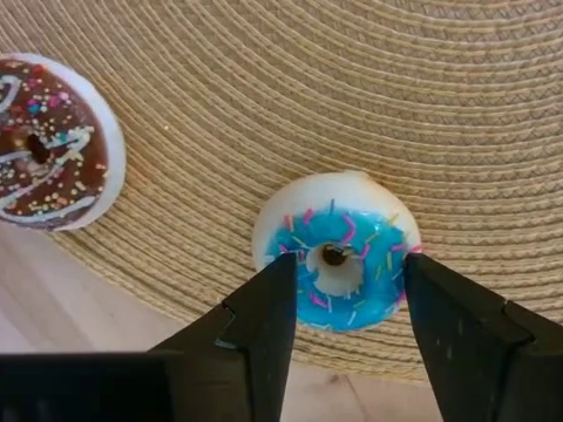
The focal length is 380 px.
Input: If a cloth were dragged sideways across the view toward the right, which would be the final one it met, the small blue-iced donut at (333, 218) or the chocolate donut at (36, 140)?
Output: the small blue-iced donut
Input: Which direction, left or right as seen by the camera, moves the small blue-iced donut at (333, 218) horizontally farther from the chocolate donut at (36, 140)?
Output: right
